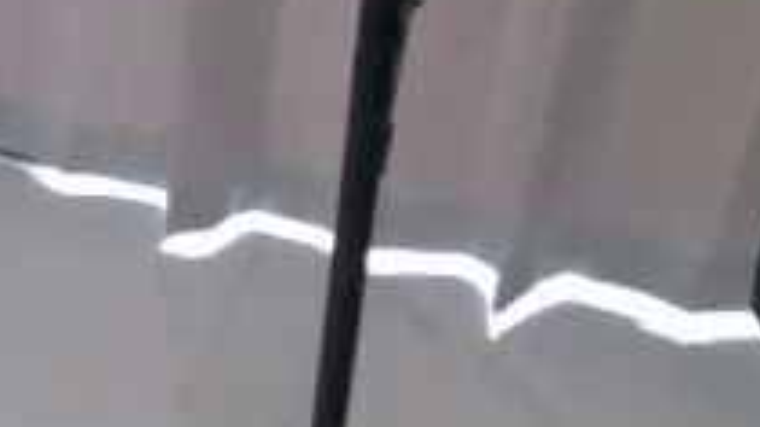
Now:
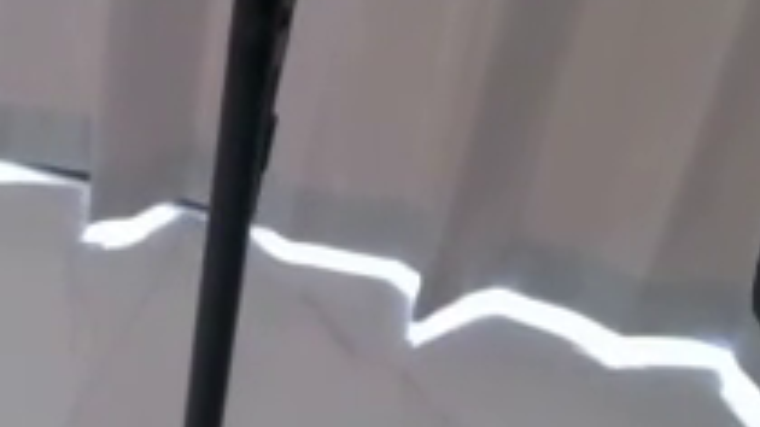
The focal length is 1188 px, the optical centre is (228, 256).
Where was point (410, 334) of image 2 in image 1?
[491, 323]
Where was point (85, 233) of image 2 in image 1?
[165, 242]
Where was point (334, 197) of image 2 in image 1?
[403, 201]
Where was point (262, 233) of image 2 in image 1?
hidden
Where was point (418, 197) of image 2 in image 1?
[486, 197]
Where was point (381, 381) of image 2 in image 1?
[467, 366]
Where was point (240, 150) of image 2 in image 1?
[364, 157]
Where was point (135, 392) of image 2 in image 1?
[238, 383]
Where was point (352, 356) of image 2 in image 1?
[439, 345]
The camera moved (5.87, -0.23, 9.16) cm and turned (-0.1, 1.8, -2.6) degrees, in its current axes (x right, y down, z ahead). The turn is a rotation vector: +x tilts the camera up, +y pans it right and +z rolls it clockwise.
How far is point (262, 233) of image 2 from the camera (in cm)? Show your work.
Same point in image 1: hidden, so can't triangulate
Depth by eye ≈ 139.3 cm
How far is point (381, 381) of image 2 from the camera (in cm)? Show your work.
Same point in image 1: (467, 366)
Lens distortion: small
Without the rotation = (467, 366) rotated by (0.1, -1.8, 2.6) degrees = (423, 373)
Shift in x = 423 - 381 = 42 px
Pixels from centre = 423 - 228 = 195 px
Depth = (focal length · move right - pixels from centre · move ahead) / shift = (1188 · 5.87 - 195 · 9.16) / 42 = (6973.56 - 1786.2) / 42 = 5187.36 / 42 = 123.5 cm
